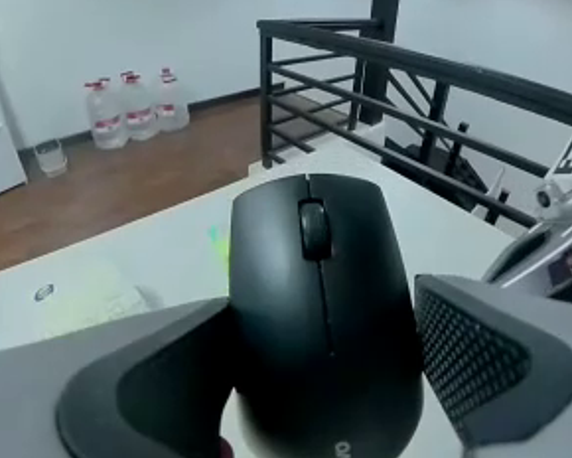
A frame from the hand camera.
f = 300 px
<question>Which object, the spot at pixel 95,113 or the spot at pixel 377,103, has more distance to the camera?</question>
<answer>spot at pixel 95,113</answer>
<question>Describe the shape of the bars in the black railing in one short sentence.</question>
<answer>The railing bars are long, straight and narrow.</answer>
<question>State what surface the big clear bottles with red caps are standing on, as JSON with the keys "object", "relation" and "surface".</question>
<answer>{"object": "big clear bottles with red caps", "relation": "on", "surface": "brown floor"}</answer>
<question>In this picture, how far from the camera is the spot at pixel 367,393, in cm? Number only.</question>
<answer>9.7</answer>
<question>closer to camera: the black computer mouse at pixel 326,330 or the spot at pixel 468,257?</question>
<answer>black computer mouse at pixel 326,330</answer>
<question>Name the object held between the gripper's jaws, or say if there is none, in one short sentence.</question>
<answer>The gripper is holding a black computer mouse.</answer>
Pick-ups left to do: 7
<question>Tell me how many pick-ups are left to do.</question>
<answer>7 pick-ups</answer>
